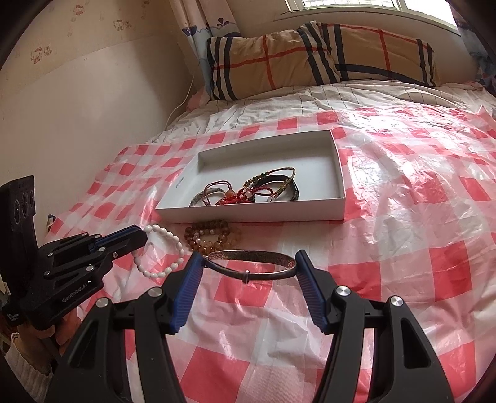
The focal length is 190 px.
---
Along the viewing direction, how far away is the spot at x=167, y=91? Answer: Maybe 91.7 centimeters.
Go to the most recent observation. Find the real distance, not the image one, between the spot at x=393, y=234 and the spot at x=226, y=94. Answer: Approximately 95.9 centimeters.
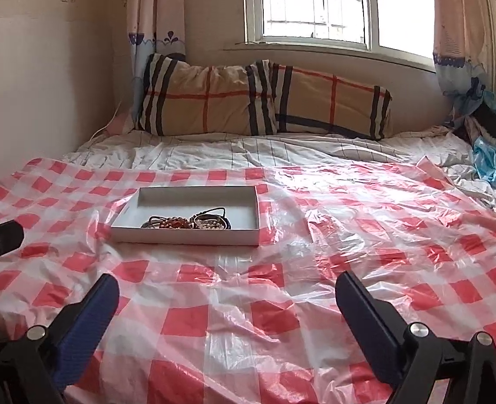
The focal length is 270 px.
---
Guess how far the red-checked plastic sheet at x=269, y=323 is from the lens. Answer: I'd estimate 30.4 centimeters.
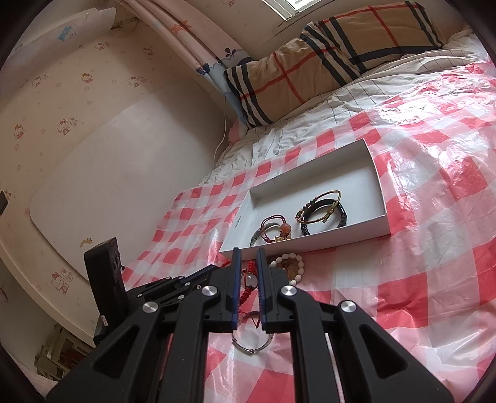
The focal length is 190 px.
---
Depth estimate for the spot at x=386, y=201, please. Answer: 20.6 centimeters or so.
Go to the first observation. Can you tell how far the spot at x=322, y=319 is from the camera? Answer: Roughly 6.6 centimeters.
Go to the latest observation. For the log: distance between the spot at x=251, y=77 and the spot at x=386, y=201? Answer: Roughly 89.8 centimeters in a straight line.
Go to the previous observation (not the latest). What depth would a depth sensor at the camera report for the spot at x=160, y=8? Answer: Close to 101.0 centimeters.
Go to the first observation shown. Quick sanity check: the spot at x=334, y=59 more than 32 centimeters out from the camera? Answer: Yes.
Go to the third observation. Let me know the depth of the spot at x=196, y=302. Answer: It's 6.6 centimeters away.
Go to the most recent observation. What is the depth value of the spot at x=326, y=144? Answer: Maybe 44.8 centimeters.
